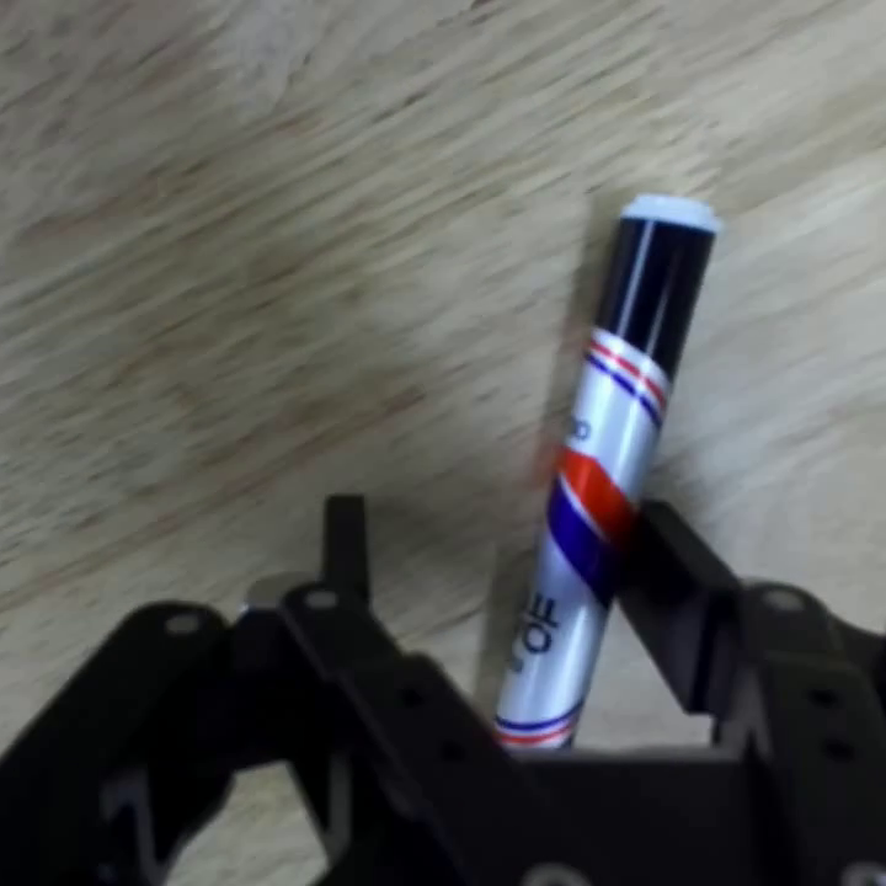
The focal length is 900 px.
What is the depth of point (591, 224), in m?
0.160
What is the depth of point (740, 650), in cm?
11.7
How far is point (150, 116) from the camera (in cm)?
15.4
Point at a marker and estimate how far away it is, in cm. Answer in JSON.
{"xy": [606, 432], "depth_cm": 15.6}
